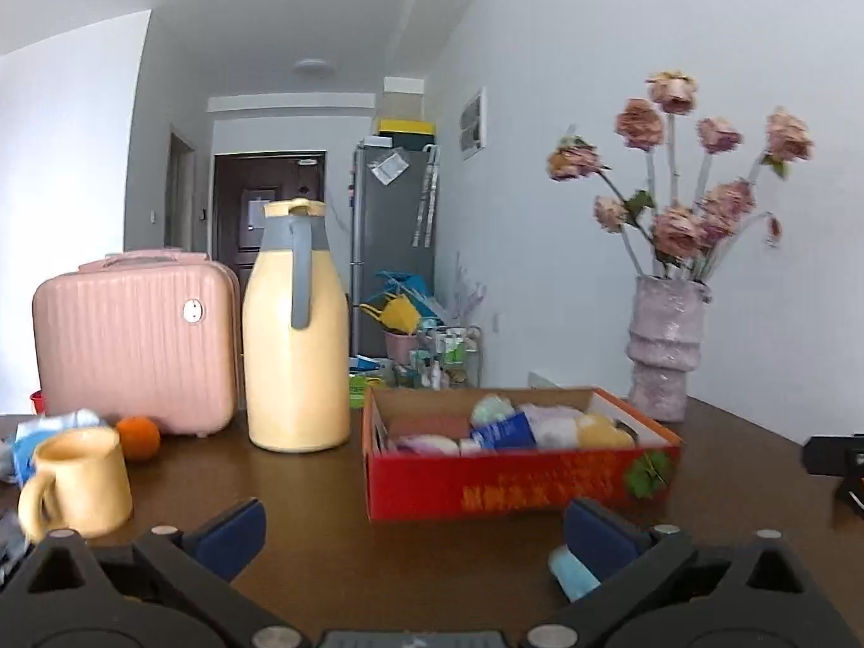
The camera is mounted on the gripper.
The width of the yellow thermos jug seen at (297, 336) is 13 centimeters.
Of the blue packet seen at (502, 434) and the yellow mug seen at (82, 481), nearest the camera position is the yellow mug.
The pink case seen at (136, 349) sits 54 centimeters from the camera.
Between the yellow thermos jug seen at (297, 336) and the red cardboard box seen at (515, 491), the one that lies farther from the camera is the yellow thermos jug.
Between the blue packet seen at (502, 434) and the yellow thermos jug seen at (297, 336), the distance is 27 centimeters.
